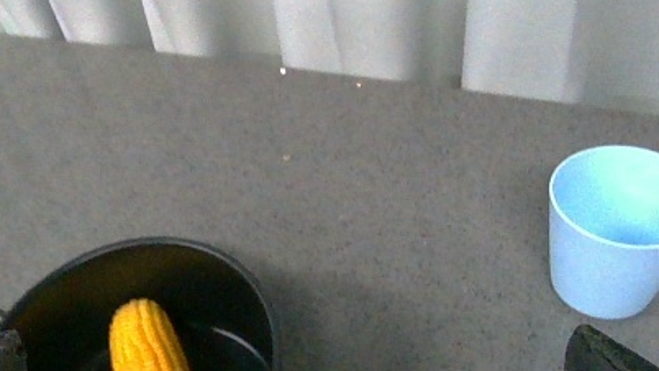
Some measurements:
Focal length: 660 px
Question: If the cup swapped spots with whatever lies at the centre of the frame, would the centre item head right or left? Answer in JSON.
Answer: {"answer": "right"}

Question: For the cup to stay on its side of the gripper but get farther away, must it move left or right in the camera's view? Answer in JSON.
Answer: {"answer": "right"}

